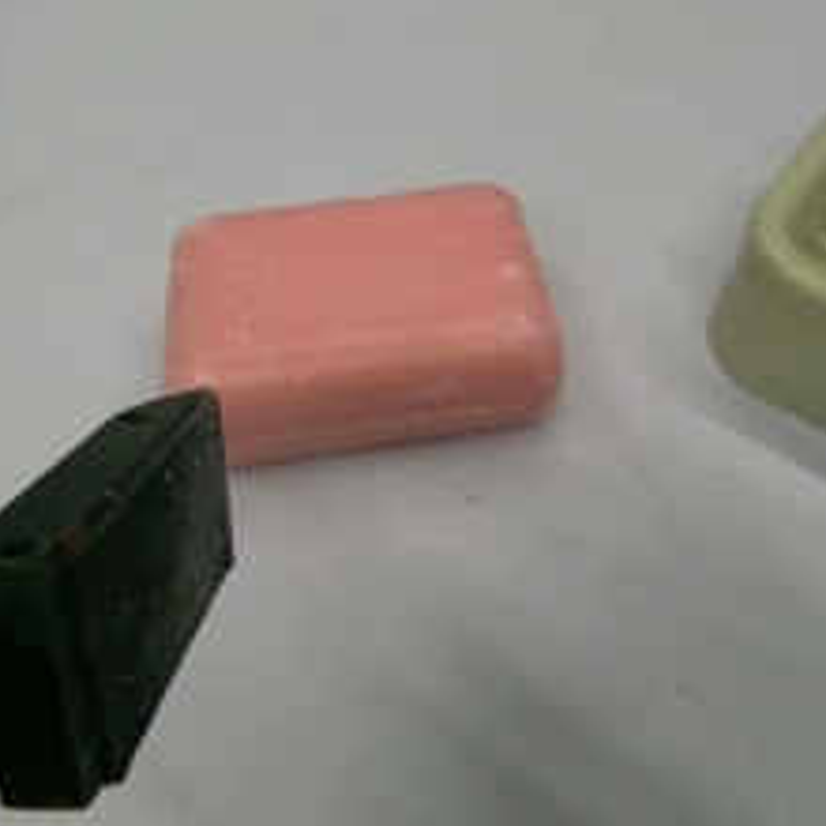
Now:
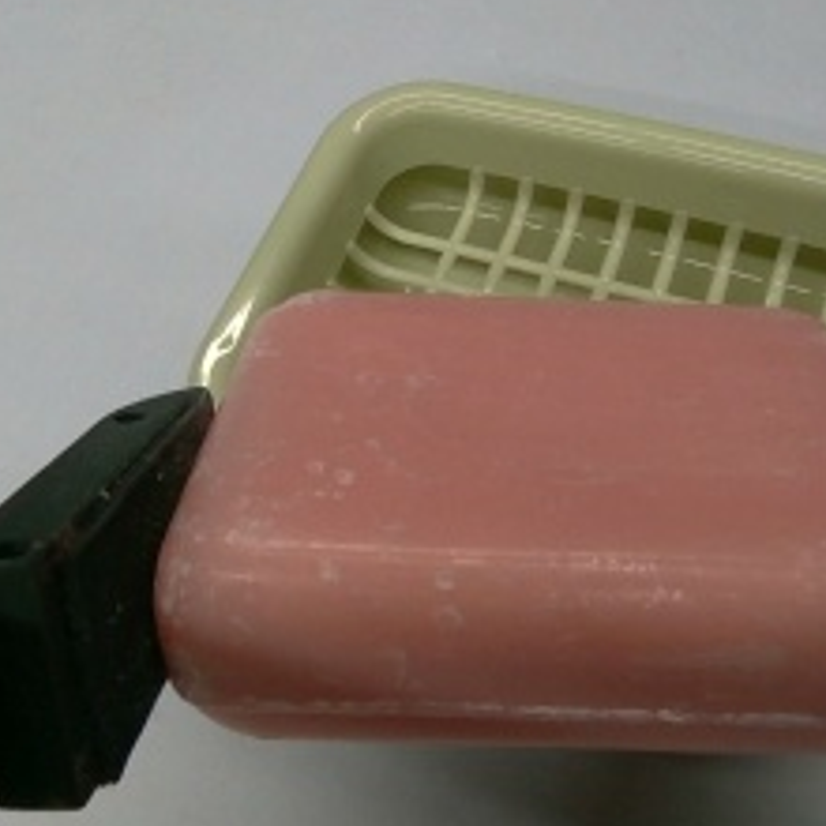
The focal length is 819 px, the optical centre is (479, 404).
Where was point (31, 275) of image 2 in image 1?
[521, 164]
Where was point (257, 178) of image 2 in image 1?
[709, 141]
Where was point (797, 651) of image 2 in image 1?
moved
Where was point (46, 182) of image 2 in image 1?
[534, 106]
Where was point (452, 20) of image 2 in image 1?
out of view
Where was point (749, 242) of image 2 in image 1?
out of view
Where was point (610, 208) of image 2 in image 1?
out of view
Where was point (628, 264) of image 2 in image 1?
out of view
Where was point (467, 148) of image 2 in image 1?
out of view
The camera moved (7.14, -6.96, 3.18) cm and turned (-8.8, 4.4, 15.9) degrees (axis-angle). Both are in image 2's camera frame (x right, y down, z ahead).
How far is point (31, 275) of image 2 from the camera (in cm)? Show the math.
Match in image 1: (521, 164)
Lens distortion: small
Corrected for the turn = (521, 164) rotated by (8.8, -4.4, -15.9) degrees = (370, 27)
Parallax in x = 370 - 31 = 339 px
Pixels from centre = 370 - 479 = -109 px
Depth = (focal length * move right - pixels from centre * move ahead) / parallax = (819 * 7.14 - (-109) * 3.18) / 339 = (5847.66 - (-346.62)) / 339 = 6194.28 / 339 = 18.3 cm
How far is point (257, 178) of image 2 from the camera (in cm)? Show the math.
Match in image 1: (709, 141)
Lens distortion: small
Corrected for the turn = (709, 141) rotated by (8.8, -4.4, -15.9) degrees = (554, -48)
Parallax in x = 554 - 257 = 297 px
Pixels from centre = 554 - 479 = 75 px
Depth = (focal length * move right - pixels from centre * move ahead) / parallax = (819 * 7.14 - 75 * 3.18) / 297 = (5847.66 - 238.5) / 297 = 5609.16 / 297 = 18.9 cm
